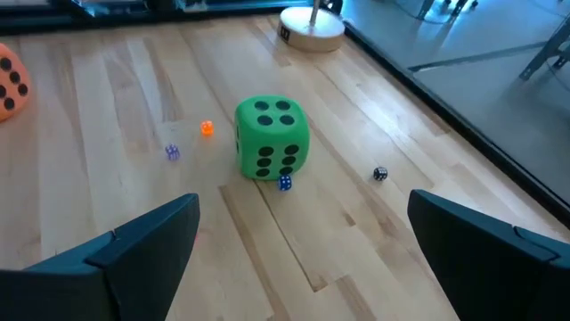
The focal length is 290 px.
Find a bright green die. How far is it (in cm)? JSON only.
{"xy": [272, 125], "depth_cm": 31.7}
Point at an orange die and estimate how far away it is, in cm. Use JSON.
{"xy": [14, 77], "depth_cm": 36.4}
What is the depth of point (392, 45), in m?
2.714
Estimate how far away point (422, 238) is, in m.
0.099
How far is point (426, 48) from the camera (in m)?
2.771
